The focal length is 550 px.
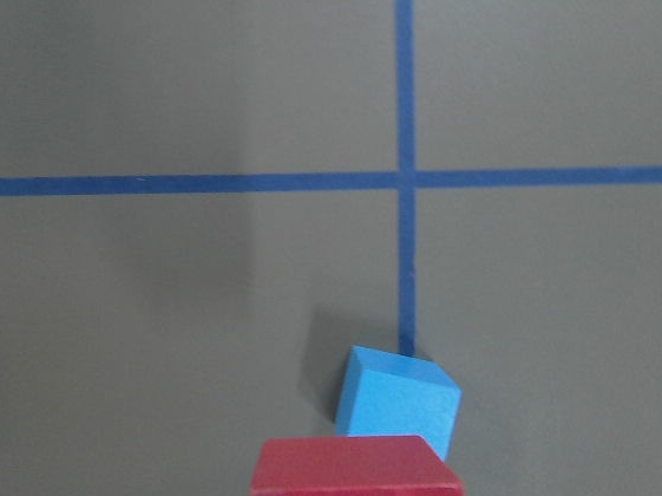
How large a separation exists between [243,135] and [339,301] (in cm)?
10.7

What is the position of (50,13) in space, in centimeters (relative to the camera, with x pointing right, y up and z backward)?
(-15.2, 12.7, -29.0)

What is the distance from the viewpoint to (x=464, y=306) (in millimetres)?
314

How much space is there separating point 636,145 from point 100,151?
0.300m

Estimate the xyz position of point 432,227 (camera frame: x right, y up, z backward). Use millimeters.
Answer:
(57, 12, -310)

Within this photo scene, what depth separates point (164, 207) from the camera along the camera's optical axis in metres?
0.300

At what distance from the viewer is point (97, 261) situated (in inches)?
11.79

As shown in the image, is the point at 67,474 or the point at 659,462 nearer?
the point at 67,474

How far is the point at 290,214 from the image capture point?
0.305 meters

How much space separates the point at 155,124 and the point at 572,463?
0.307 meters

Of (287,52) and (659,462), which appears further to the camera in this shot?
(659,462)

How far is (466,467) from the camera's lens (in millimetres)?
320

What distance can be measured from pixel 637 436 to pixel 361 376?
18.3cm

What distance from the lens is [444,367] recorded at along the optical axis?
12.42 inches

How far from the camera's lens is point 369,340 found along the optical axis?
31.2 centimetres

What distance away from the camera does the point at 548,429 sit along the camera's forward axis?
0.322 meters

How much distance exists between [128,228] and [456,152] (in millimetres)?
187

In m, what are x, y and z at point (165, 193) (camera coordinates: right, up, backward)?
(-0.091, 0.030, -0.300)

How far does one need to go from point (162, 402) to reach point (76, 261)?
3.62 inches

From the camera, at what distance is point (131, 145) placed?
0.297 meters

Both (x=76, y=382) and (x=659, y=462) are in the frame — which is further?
(x=659, y=462)
